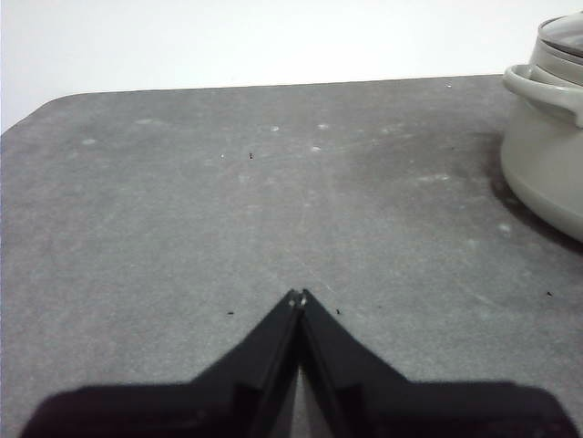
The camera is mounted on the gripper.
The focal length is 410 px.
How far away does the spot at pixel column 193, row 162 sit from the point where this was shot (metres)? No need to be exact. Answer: around 0.48m
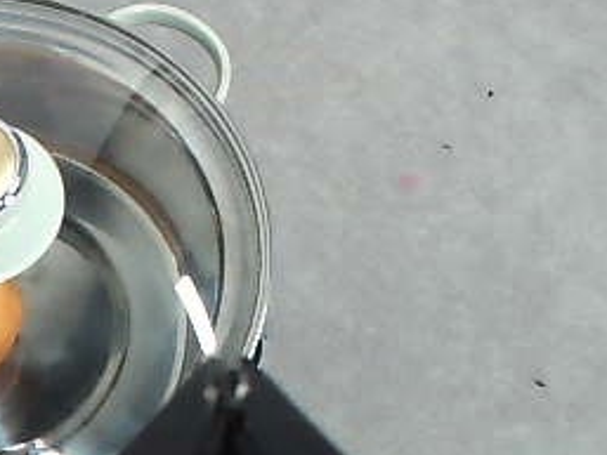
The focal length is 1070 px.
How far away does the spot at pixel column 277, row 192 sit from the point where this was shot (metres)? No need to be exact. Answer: around 0.61m
